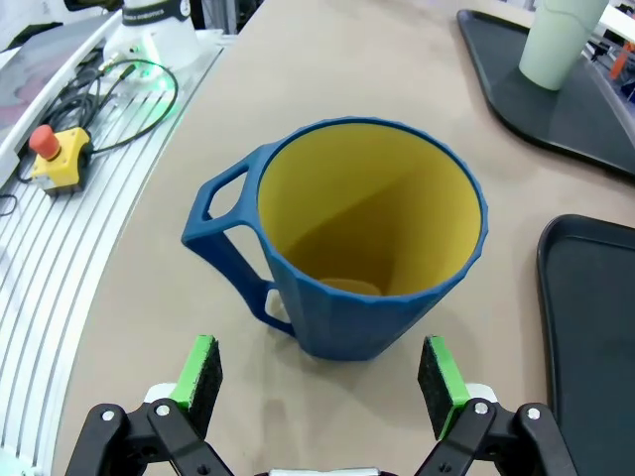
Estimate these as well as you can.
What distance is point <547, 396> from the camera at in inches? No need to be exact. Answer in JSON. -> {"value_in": 7}
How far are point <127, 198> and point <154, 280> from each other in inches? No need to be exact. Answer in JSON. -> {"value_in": 11}
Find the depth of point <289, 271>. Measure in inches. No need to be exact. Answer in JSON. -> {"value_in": 4}
